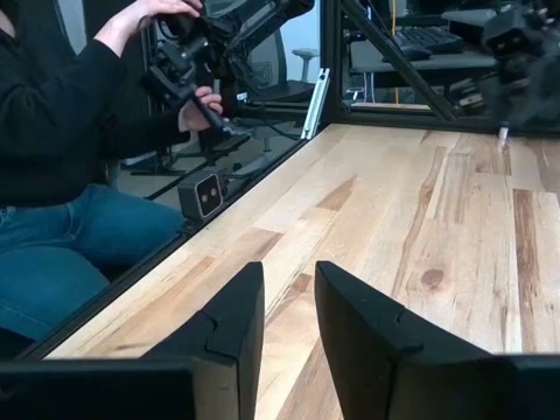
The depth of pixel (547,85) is 48.6cm.
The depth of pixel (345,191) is 52.3cm.
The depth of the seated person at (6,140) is 47.8cm.
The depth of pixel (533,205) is 46.4cm.
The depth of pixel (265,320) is 31.0cm.
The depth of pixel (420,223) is 44.1cm.
